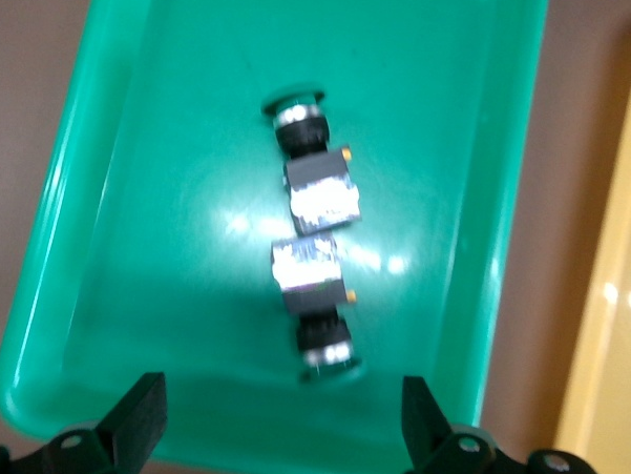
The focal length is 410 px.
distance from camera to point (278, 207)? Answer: 24.2 cm
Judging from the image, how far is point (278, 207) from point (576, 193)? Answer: 18.6 cm
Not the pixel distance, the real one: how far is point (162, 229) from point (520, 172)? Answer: 22.1 cm
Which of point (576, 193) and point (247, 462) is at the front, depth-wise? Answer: Point (247, 462)
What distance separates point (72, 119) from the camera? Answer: 21.7 cm
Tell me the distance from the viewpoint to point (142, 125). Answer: 24.1 cm
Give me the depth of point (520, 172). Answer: 25.2 cm
